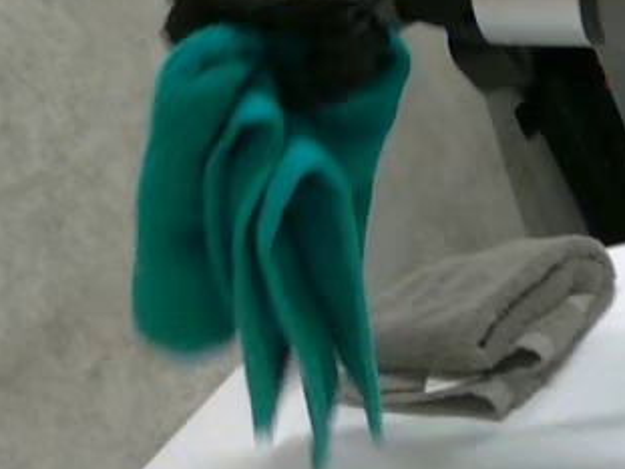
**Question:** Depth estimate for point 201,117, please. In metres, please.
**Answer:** Around 0.308m.

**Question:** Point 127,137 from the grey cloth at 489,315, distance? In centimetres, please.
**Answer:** ~48.7cm

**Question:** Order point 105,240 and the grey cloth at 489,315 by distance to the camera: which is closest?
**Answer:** Should be the grey cloth at 489,315.

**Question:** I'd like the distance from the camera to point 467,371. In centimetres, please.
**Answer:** Its depth is about 60.6cm.

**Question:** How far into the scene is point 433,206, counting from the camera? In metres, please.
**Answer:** Its depth is about 1.411m.

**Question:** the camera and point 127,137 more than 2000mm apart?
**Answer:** No

